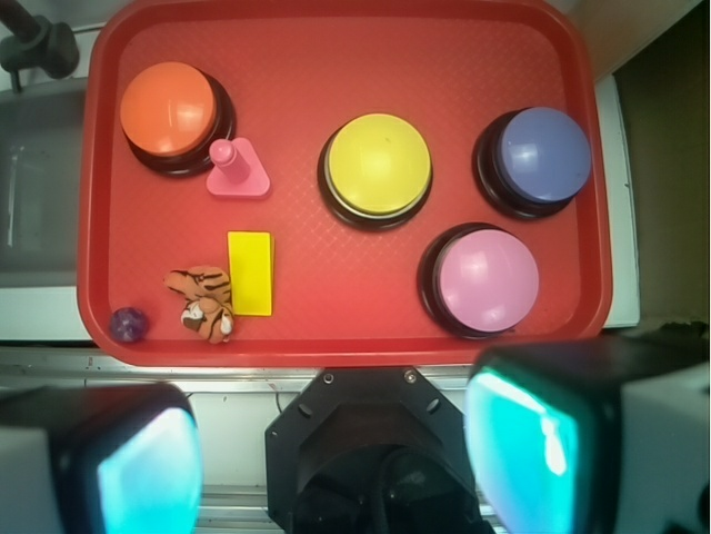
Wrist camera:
Q: distance from the pink button at 487,282 to point 117,190 (cm)? No need to be exact.
A: 28 cm
Q: Tell me the distance from the viewpoint to point 412,50. Measure in cm. No need to be exact.
A: 29 cm
Q: Would you say point 418,39 is behind the pink button at 487,282, depth-wise, from the camera's view?
A: yes
Q: the depth at point 20,85 (cm)? No need to be exact.
A: 28 cm
Q: At what distance from the camera does point 672,193 appear (cm)? No need to be exact.
A: 26 cm
Q: Camera-to-point 117,190 range (cm)? No need to be exact.
A: 28 cm
Q: Report the depth value at point 396,404. Measure in cm. No need to be exact.
A: 26 cm
Q: At what distance from the camera does point 452,20 appear (cm)? No need to be exact.
A: 29 cm
